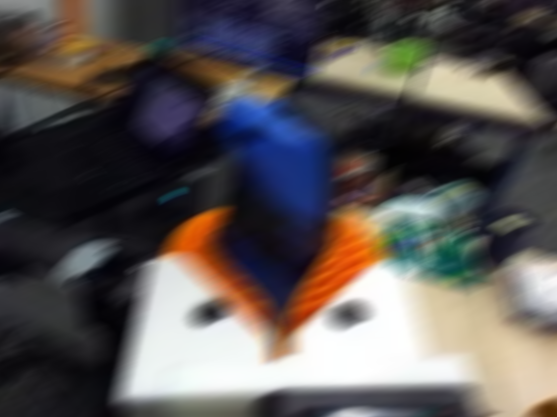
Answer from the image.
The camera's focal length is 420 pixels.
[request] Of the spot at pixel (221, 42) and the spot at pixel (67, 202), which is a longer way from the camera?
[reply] That would be the spot at pixel (221, 42).
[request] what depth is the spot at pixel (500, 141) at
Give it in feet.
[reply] Roughly 14.1 ft from the viewpoint.
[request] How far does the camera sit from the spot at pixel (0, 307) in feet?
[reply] About 1.5 ft from the camera.
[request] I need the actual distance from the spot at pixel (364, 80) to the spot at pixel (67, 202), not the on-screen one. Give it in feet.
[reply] Best guess: 6.7 ft.
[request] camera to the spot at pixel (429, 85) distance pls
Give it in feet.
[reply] Close to 8.6 ft.
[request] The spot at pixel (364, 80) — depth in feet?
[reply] 8.2 ft or so.
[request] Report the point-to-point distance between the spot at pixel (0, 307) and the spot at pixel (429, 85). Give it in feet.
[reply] roughly 8.6 ft
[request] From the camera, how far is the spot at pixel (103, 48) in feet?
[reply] The camera is 6.5 ft from the spot at pixel (103, 48).
